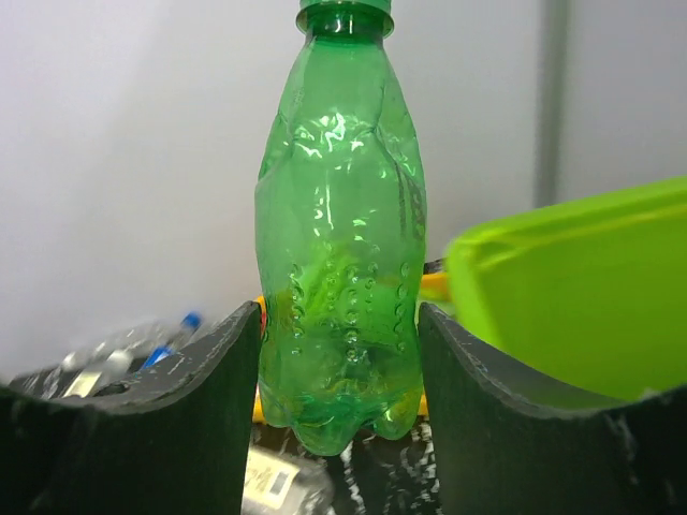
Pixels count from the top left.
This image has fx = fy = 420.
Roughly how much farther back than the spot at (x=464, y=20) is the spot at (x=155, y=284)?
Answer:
Depth difference is 222 millimetres.
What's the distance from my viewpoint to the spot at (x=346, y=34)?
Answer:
The depth is 131 millimetres.
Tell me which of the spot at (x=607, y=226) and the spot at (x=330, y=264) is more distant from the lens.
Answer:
The spot at (x=607, y=226) is further away.
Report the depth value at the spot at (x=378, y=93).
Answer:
The spot at (x=378, y=93) sits about 135 millimetres away.
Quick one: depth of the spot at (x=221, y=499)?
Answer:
Estimated at 94 millimetres.
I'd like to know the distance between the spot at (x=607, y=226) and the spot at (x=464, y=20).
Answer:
Best guess: 420 millimetres.
